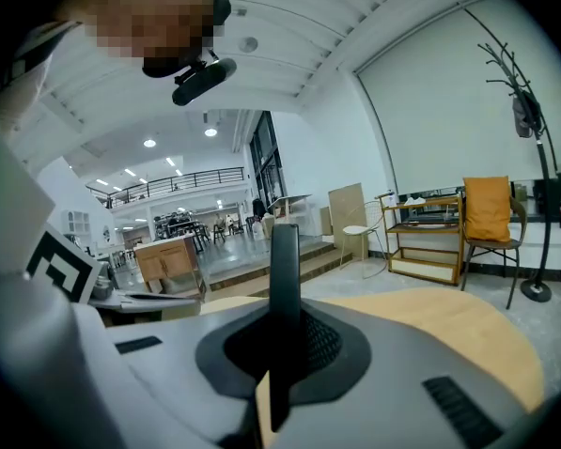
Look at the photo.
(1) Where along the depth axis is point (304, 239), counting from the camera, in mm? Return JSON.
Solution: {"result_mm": 2392}
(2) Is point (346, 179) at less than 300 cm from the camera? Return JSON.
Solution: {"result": true}
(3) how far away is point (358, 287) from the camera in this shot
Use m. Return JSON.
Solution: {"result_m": 1.125}
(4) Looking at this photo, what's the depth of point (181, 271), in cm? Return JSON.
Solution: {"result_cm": 128.6}
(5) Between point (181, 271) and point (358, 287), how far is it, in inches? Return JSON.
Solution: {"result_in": 69.1}
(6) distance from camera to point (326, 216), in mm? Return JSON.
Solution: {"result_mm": 2331}
